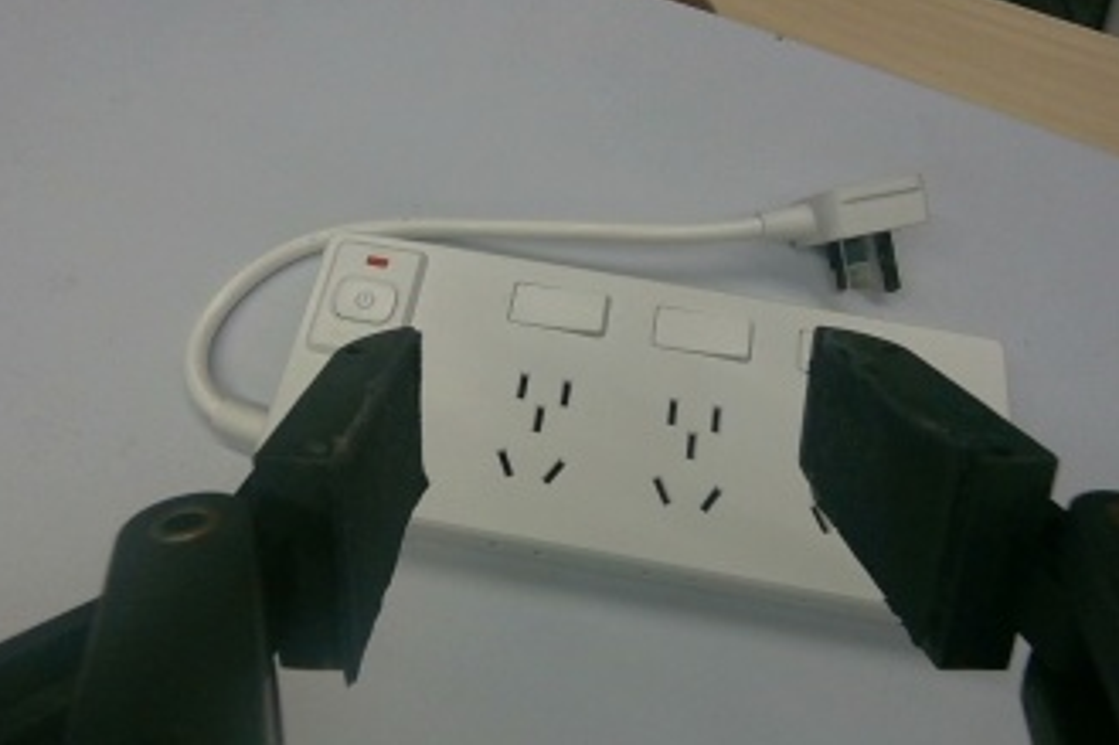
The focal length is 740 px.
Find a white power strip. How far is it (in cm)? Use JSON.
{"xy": [613, 386], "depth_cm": 21.6}
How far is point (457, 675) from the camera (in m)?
0.21
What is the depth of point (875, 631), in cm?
21.3
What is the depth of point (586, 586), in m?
0.22
